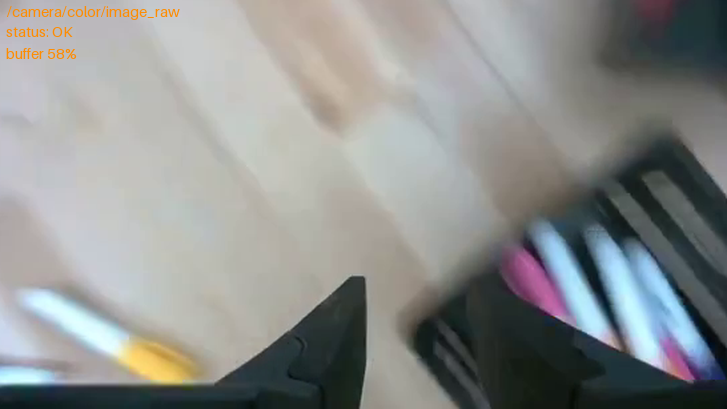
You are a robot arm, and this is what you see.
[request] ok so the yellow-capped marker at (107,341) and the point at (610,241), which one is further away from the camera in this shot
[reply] the yellow-capped marker at (107,341)
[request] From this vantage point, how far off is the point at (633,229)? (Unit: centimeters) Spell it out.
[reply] sixteen centimetres
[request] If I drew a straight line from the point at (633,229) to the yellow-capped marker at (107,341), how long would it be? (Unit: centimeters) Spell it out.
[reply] twenty-three centimetres
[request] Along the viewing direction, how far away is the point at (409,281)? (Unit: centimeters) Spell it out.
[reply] twenty centimetres
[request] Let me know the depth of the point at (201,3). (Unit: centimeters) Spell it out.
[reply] twenty-one centimetres
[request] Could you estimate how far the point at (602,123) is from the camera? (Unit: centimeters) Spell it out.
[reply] nineteen centimetres
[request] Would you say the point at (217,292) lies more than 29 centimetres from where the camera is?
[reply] no
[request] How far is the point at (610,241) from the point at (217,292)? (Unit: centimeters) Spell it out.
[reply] seventeen centimetres
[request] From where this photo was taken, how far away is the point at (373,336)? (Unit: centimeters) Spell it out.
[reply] twenty centimetres
